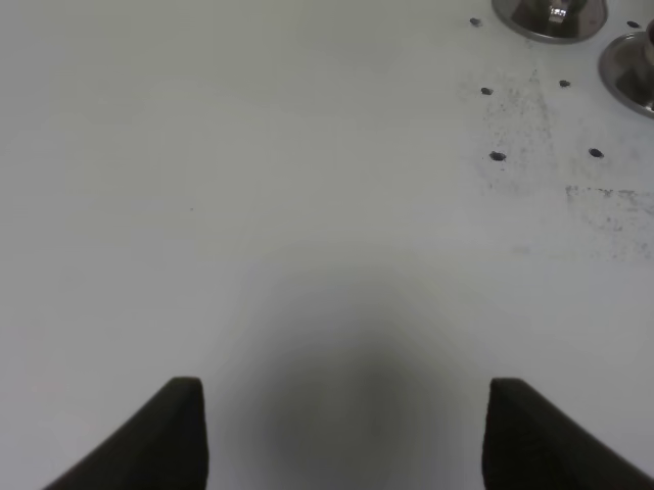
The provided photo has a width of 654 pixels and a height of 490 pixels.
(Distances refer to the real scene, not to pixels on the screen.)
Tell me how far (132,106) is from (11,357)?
0.631 feet

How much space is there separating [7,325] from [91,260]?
55 mm

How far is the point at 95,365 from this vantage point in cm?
32.3

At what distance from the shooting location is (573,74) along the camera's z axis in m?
0.47

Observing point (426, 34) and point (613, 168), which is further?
point (426, 34)

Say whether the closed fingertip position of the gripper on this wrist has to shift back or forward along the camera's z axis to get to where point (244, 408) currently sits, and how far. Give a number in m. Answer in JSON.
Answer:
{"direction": "forward", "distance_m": 0.190}

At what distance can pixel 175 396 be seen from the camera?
0.11 m

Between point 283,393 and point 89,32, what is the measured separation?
32.9 cm

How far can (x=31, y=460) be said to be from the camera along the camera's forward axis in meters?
0.29

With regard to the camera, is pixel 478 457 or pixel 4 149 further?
pixel 4 149

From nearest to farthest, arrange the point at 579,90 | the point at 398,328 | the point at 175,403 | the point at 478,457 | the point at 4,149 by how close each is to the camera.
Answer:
the point at 175,403
the point at 478,457
the point at 398,328
the point at 4,149
the point at 579,90

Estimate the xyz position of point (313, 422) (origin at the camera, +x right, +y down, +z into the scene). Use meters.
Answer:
(-0.010, 0.087, 0.311)

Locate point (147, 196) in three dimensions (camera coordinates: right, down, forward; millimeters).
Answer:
(-116, -33, 389)

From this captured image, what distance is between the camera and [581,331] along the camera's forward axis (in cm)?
34.9

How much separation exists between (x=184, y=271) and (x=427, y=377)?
0.492 ft

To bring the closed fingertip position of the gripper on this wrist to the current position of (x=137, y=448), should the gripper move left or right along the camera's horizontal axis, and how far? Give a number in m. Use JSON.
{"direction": "left", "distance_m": 0.032}

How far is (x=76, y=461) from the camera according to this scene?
11.61 inches

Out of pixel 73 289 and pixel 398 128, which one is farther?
pixel 398 128

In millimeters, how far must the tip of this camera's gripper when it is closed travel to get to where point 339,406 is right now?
199

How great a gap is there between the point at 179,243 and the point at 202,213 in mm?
25

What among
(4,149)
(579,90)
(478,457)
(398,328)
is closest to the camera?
(478,457)

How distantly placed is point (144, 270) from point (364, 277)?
0.13 meters

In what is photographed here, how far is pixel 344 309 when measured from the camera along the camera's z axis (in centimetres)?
34.9

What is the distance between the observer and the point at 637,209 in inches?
15.84

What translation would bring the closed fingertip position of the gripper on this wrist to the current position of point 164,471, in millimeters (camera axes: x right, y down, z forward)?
(-29, 4, -29)

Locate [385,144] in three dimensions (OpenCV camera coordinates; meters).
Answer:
(0.036, -0.072, 0.425)

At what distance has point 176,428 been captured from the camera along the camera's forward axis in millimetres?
100
